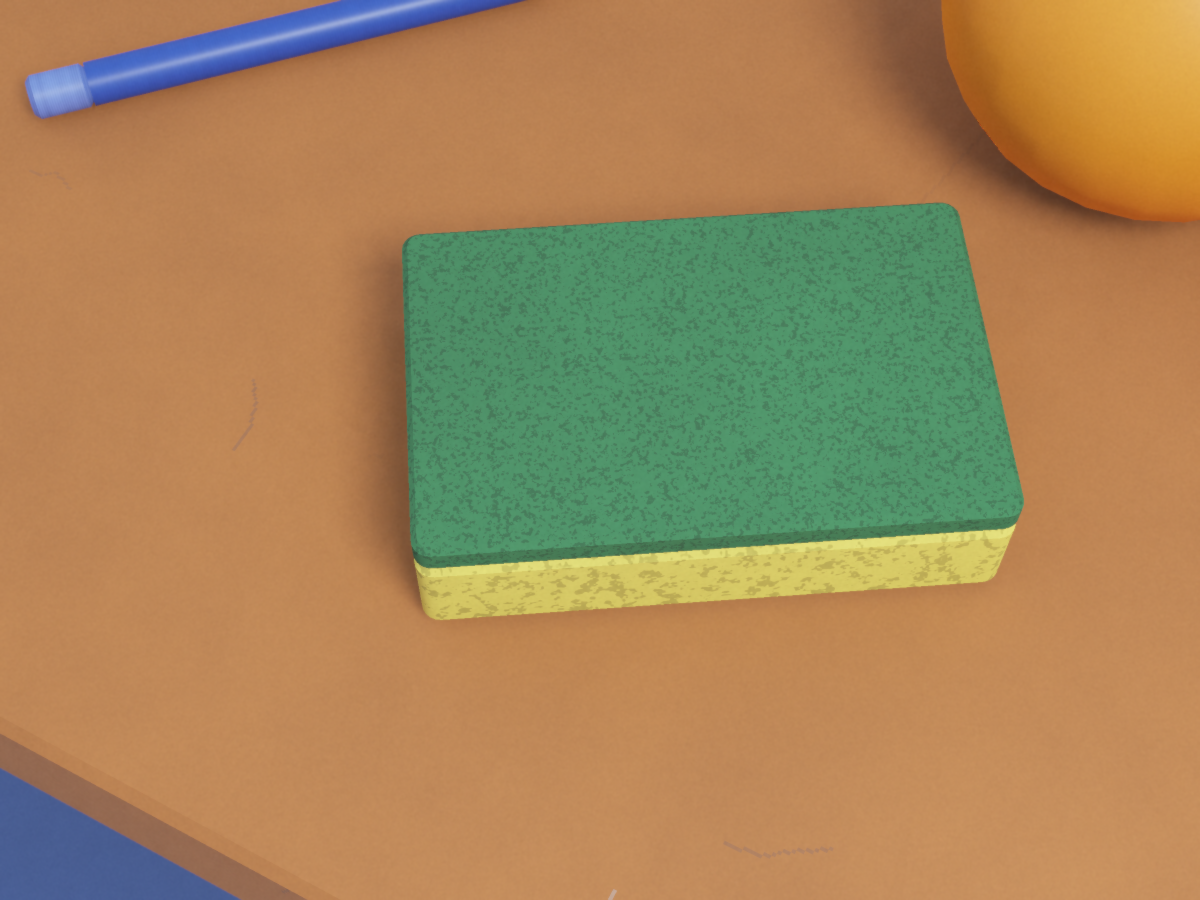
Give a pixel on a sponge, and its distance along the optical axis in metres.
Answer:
[701,411], 0.298 metres

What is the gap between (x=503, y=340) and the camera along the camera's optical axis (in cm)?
30.5

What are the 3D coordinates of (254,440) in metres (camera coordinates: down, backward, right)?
(-0.002, -0.325, -0.061)

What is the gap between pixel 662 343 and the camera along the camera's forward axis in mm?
305

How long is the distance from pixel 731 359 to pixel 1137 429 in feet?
0.257

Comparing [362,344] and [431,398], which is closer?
[431,398]

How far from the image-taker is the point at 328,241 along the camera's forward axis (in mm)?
348

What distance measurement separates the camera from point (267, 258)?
346 millimetres

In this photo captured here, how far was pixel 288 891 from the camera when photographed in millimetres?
286

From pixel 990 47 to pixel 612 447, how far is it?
0.317 feet

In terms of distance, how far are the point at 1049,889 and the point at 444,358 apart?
0.128m

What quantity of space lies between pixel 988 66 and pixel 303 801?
169 millimetres

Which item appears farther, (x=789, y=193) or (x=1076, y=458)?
(x=789, y=193)

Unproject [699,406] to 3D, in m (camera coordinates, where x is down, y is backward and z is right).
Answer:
(-0.007, -0.299, 0.016)

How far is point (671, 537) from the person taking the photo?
287 millimetres

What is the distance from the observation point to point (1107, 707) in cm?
29.9

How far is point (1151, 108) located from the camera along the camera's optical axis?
0.301 m
